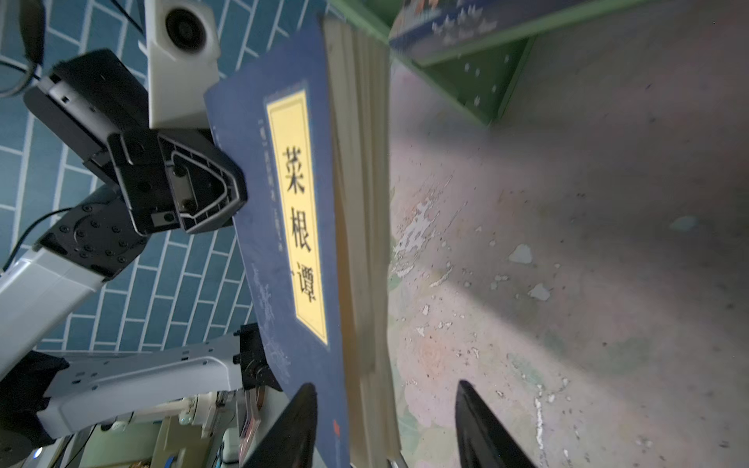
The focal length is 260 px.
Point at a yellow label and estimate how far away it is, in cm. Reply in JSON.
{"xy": [287, 111], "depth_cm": 8.8}
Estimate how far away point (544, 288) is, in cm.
22.1
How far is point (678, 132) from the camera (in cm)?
17.6
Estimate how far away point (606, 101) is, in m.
0.21
